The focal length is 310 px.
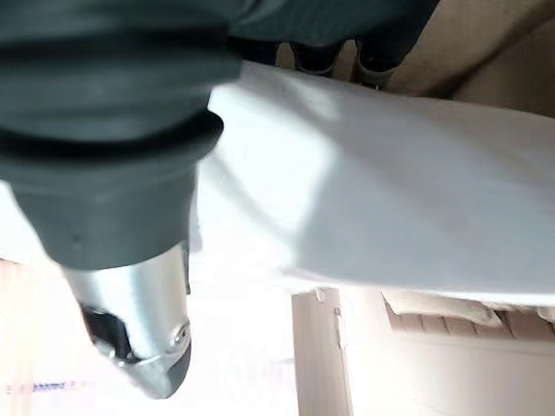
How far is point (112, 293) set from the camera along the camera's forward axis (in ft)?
0.53

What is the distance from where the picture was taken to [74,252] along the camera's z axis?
145 millimetres

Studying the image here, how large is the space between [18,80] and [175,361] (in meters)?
0.19

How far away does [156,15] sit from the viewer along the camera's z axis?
98mm

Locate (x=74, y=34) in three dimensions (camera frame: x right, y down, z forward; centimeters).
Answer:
(-6.1, -5.2, 9.3)

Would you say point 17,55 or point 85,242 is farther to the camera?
point 85,242

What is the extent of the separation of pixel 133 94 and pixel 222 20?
0.04 metres

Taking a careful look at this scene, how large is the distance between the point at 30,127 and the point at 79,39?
0.133 feet

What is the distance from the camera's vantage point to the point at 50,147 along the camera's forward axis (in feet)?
0.37

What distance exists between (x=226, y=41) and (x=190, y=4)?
2.2 cm

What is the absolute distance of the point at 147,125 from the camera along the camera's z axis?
118mm

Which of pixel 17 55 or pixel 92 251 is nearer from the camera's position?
pixel 17 55

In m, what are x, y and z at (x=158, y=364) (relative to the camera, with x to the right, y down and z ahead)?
(-0.082, 0.109, 0.207)

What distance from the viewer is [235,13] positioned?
0.386 ft

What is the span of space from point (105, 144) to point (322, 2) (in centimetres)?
13.9

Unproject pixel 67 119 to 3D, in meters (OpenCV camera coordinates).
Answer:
(-0.074, -0.031, 0.107)

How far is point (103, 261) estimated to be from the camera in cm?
15.0

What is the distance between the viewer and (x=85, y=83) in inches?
3.88

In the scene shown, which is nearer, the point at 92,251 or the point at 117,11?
the point at 117,11

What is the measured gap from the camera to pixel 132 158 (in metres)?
0.12

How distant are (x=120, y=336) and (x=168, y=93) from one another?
0.15m
